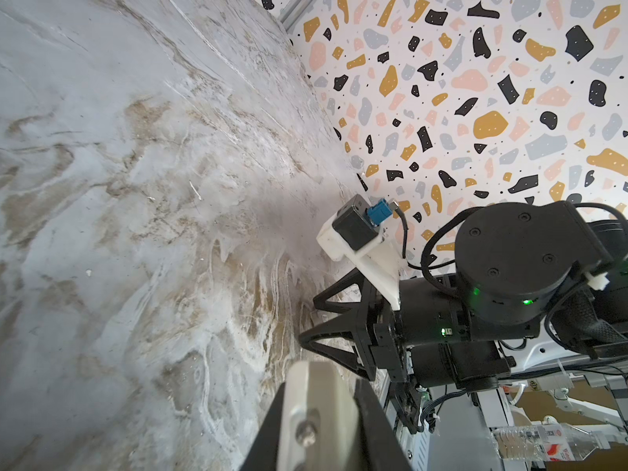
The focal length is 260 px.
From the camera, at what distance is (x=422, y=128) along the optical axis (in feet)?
2.143

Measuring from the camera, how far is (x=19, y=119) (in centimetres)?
17.1

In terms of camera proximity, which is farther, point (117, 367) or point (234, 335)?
point (234, 335)

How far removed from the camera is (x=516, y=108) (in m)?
0.574

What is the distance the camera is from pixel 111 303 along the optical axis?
0.543 ft

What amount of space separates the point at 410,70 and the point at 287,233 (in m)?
0.542

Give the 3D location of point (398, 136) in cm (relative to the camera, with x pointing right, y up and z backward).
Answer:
(21.6, 23.5, -67.9)

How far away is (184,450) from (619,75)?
85.3 centimetres

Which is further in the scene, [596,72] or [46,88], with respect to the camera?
[596,72]

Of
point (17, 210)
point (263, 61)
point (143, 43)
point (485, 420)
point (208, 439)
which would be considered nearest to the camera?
point (17, 210)

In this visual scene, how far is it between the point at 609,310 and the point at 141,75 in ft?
1.376

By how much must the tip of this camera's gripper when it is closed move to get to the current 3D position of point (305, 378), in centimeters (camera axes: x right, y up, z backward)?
(-0.4, 2.2, 2.8)

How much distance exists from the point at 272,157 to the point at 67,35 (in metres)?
0.217

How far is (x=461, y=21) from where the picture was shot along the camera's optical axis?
0.582 m

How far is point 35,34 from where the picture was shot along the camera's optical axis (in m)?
0.201

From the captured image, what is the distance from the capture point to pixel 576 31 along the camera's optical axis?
515mm

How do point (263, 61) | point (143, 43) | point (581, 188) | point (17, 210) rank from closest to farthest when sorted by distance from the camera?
point (17, 210)
point (143, 43)
point (263, 61)
point (581, 188)

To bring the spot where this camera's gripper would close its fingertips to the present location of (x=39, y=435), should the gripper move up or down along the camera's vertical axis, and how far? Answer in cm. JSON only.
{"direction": "down", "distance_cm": 3.2}

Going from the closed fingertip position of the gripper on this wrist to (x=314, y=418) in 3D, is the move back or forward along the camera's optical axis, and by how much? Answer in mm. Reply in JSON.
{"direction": "back", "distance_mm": 35}

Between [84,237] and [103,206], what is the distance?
0.026m

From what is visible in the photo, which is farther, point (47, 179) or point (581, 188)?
point (581, 188)

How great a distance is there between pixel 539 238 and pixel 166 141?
295 mm

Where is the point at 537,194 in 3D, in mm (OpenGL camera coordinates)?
(506, 87, -586)

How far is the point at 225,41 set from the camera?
416 millimetres

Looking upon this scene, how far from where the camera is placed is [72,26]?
22.7 cm

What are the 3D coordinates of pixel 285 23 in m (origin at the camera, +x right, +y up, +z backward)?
(-0.071, 0.507, -0.704)

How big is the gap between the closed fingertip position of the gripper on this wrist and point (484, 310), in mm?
129
